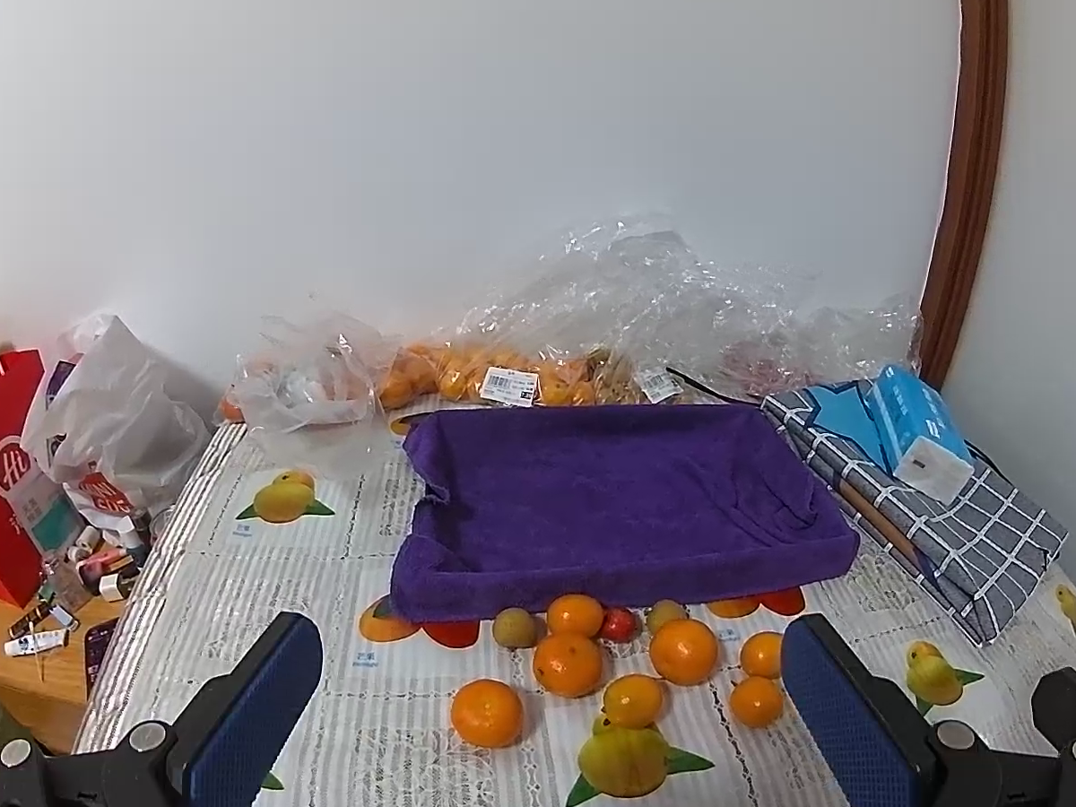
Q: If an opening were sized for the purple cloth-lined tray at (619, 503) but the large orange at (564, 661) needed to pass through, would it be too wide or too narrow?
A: too wide
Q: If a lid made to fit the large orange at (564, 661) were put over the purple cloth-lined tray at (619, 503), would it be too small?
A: yes
